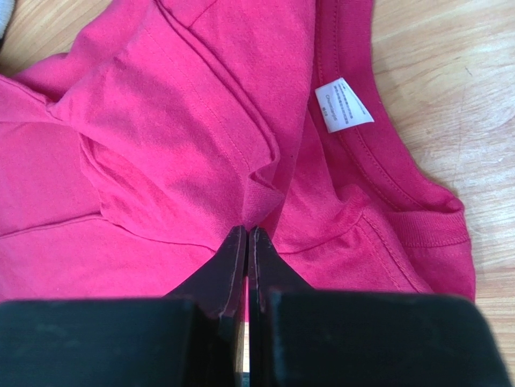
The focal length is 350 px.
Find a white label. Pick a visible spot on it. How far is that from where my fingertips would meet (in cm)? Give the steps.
Where the fingertips would meet: at (245, 232), depth ≈ 14.9 cm
White label: at (345, 112), depth ≈ 18.3 cm
Ahead = object depth − fingertip depth = 18.3 − 14.9 = 3.4 cm
Right of the fingertips ≈ 5.3 cm
Down from the fingertips ≈ -6.0 cm
Straight-line distance = √(ahead² + right² + down²) = √(3.4² + 5.3² + (-6.0)²) = 8.7 cm
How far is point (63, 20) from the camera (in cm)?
26.4
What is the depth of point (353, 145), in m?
0.188
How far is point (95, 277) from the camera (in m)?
0.336
